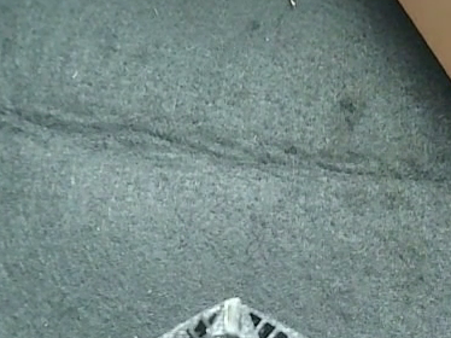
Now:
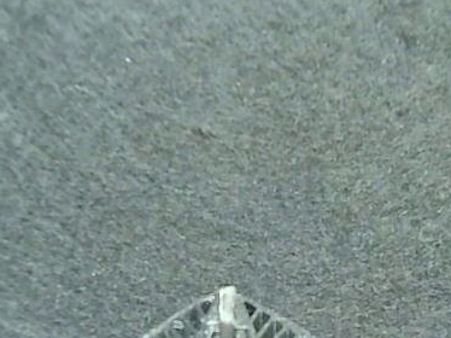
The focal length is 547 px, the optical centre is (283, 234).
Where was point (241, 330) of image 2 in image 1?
moved
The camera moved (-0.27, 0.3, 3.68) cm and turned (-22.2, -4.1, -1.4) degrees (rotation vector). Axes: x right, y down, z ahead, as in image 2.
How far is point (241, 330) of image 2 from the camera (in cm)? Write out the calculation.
Match in image 1: it moved, so can't triangulate
Depth ≈ 11.7 cm
